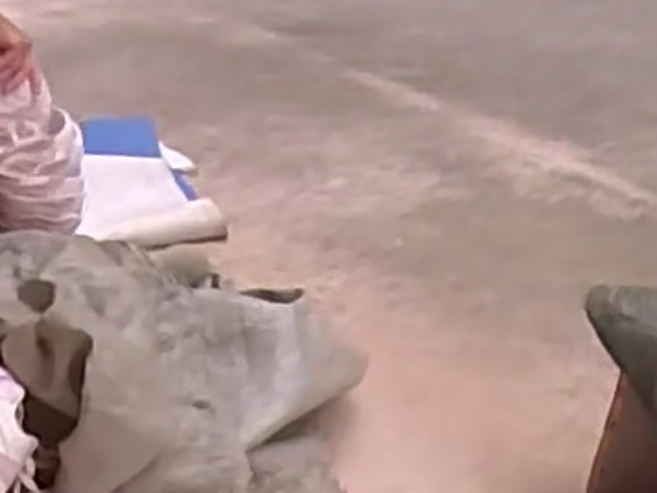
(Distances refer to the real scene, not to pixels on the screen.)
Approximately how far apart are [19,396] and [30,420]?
51 millimetres

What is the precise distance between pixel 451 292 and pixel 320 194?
47.5cm

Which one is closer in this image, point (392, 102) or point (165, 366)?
point (165, 366)

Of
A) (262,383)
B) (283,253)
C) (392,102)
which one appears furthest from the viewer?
(392,102)

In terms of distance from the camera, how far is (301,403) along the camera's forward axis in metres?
1.240

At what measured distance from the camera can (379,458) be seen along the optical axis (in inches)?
51.11

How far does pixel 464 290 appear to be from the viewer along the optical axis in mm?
1713

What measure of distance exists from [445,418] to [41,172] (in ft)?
2.336

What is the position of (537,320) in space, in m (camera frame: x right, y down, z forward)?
(0.302, 0.105, 1.591)

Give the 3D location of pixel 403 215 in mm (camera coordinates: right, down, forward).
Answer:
(139, -59, 2030)

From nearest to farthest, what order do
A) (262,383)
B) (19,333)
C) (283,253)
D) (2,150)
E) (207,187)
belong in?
(19,333) → (262,383) → (2,150) → (283,253) → (207,187)

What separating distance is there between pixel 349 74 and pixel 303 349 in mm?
1779

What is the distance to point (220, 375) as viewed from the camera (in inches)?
47.78

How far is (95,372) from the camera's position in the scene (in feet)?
3.367

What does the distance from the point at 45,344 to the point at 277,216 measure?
94.0 centimetres

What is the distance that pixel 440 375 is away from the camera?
1510mm

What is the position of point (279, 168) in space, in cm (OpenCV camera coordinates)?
(-10.5, -16.7, 232.4)

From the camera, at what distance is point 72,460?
108.2 cm

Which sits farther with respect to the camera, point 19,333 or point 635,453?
point 635,453

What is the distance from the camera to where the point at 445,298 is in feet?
5.591

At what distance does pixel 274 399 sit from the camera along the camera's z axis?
3.912 feet

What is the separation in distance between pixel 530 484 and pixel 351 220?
2.770ft

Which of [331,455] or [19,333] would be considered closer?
[19,333]
